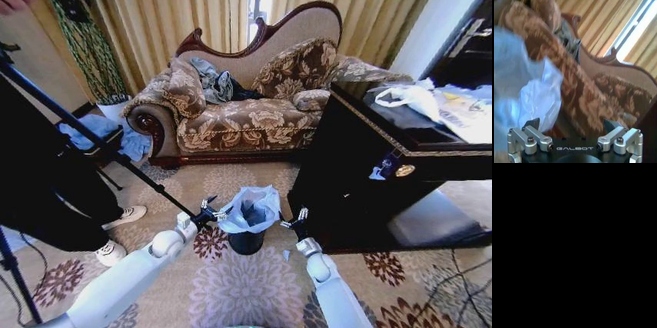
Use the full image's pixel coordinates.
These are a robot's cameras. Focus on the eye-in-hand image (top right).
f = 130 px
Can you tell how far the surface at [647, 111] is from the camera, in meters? 0.474 meters.
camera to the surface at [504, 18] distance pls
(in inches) 31.2 inches.
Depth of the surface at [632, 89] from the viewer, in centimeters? 144.3 centimeters.
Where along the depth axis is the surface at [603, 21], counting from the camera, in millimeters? 2352 millimeters.
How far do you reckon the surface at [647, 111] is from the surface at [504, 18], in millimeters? 848 millimeters.
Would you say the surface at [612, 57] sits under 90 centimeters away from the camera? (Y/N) N.
